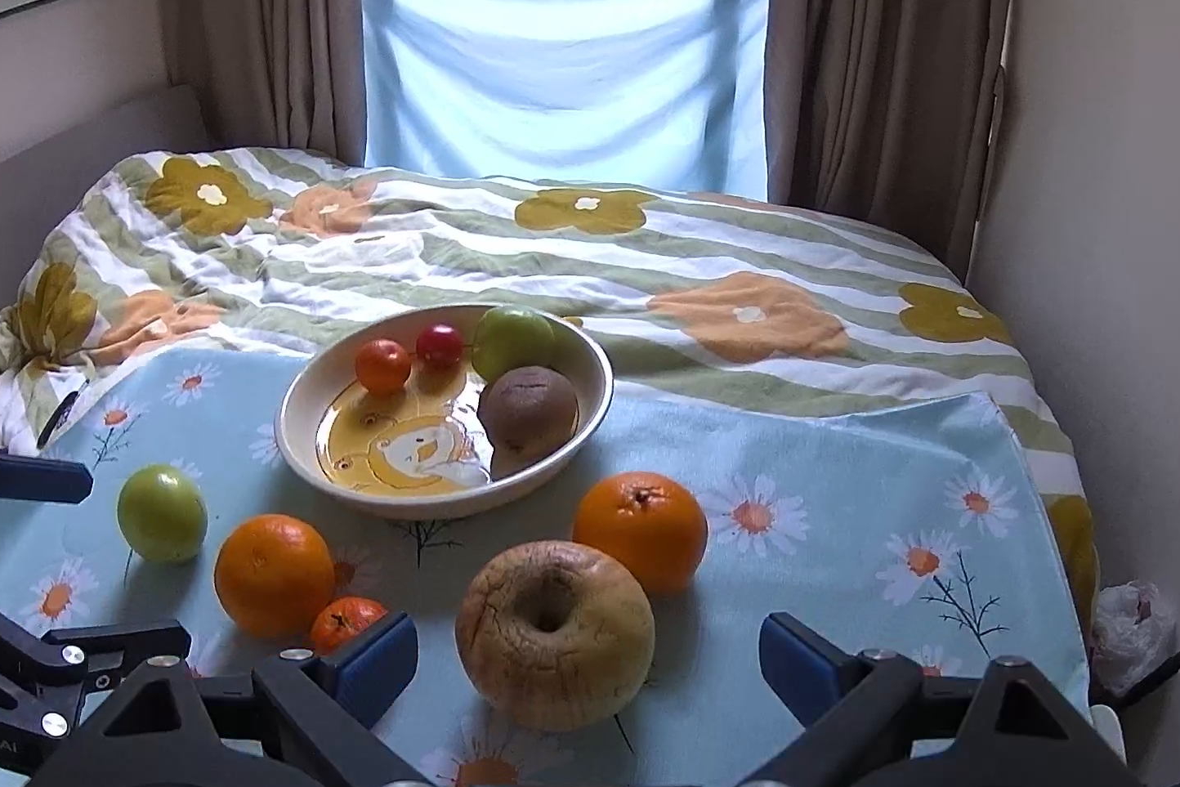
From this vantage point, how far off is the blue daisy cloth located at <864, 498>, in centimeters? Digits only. 32.5
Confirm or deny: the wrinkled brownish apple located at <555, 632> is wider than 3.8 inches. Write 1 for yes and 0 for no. 0
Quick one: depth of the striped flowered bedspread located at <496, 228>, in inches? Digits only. 41.8
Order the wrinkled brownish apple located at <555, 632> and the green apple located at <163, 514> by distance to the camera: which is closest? wrinkled brownish apple
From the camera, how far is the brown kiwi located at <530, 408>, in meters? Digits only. 0.319
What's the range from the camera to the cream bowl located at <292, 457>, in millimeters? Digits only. 294
